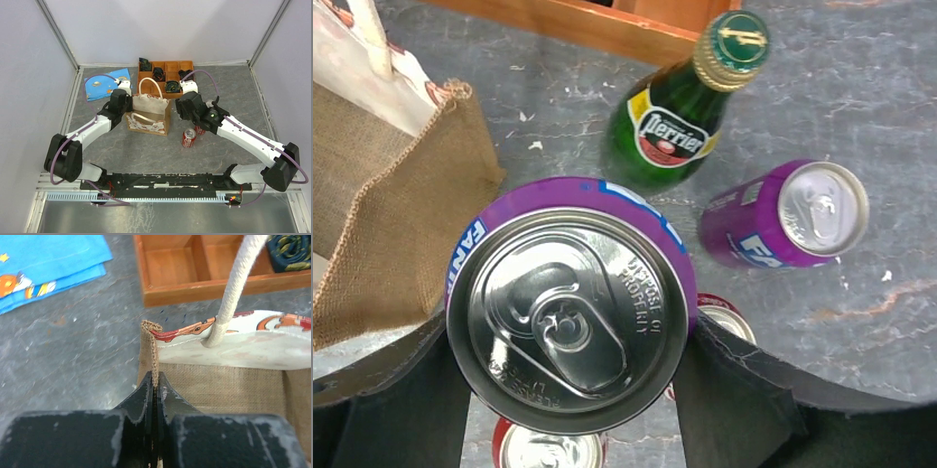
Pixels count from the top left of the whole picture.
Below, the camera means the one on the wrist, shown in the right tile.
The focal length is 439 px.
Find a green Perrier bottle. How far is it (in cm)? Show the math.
Location: (679, 118)
Edges: (657, 72), (722, 123)
Apparent size = √((722 - 657)² + (123 - 72)²) = 83 px
Actual size ≈ 4.2 cm
Distance from the camera = focal length × actual size / apparent size = 439 × 4.2 / 83 = 22.2 cm
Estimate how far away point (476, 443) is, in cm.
33.5
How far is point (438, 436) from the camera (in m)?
0.101
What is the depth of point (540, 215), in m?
0.102
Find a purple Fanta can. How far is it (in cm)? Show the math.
Location: (569, 301)
Edges: (571, 177), (571, 433)
Apparent size = 433 - 177 = 256 px
Actual size ≈ 6.3 cm
Distance from the camera = focal length × actual size / apparent size = 439 × 6.3 / 256 = 10.8 cm
